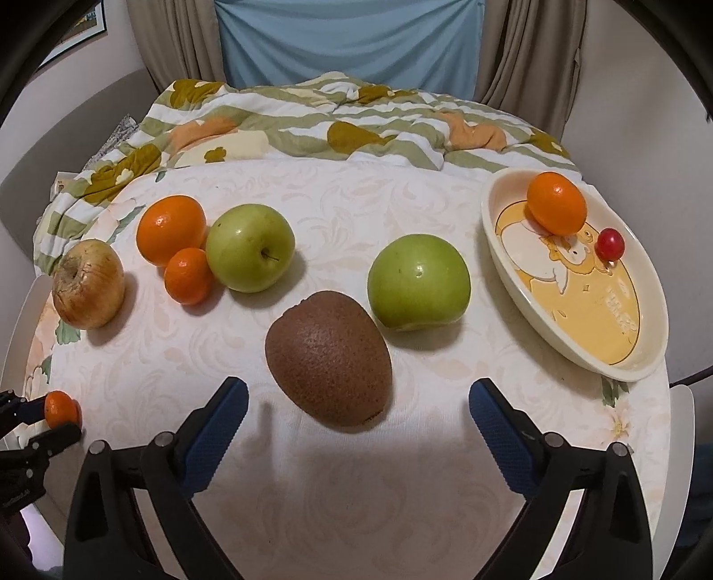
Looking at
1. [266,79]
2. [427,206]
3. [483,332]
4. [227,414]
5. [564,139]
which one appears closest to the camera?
[227,414]

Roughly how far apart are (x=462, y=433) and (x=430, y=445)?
0.059 ft

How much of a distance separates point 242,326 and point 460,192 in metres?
0.21

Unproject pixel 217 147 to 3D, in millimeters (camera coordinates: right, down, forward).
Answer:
(-370, -415, 567)

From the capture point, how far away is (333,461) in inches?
4.66

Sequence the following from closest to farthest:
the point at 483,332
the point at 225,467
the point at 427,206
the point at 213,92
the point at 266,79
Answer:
the point at 225,467 → the point at 483,332 → the point at 427,206 → the point at 213,92 → the point at 266,79

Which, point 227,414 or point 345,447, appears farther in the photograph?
point 345,447

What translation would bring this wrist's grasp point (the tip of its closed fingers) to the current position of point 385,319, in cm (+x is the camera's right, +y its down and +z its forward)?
(1.2, -3.0, 0.3)

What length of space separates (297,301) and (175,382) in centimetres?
9.5

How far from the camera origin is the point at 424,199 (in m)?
0.21

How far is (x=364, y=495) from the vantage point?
10.9cm

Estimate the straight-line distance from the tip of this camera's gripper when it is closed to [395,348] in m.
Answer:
0.03

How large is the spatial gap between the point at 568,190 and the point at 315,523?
0.918 ft

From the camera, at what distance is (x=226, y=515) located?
3.92 inches

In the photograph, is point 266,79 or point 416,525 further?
point 266,79

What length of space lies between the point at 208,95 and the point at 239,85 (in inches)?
26.08

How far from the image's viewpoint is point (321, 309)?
0.12 metres

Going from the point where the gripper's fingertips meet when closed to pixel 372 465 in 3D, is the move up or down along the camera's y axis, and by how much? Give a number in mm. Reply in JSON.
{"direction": "down", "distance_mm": 42}

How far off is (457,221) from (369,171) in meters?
0.10

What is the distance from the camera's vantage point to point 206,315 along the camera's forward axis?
0.16 metres

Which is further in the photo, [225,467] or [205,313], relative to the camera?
[205,313]

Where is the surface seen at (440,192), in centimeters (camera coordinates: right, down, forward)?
(7.3, -9.9, 21.8)

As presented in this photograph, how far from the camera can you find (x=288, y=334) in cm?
11.4

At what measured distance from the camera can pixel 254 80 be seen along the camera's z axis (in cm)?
104.3

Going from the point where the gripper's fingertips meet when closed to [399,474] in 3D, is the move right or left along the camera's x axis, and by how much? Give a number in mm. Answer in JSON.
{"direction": "right", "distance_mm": 19}

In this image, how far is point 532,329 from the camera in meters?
0.15

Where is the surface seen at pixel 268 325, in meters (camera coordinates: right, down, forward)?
(-0.053, 0.012, 0.157)
